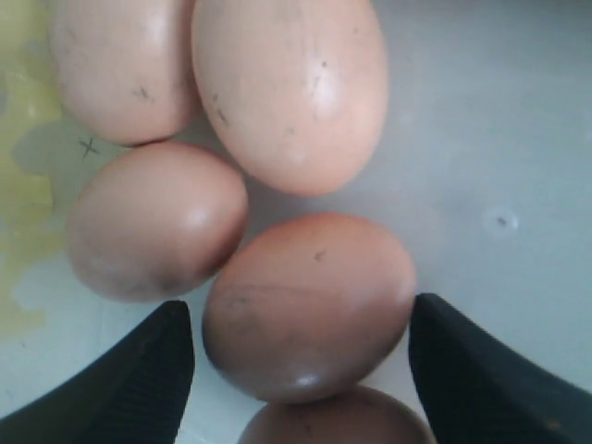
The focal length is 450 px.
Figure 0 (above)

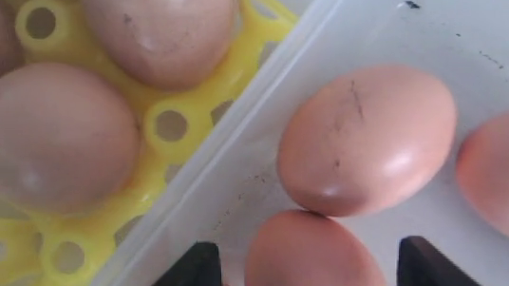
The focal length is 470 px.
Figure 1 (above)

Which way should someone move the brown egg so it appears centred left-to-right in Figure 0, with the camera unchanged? Right.
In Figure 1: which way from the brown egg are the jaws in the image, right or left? Right.
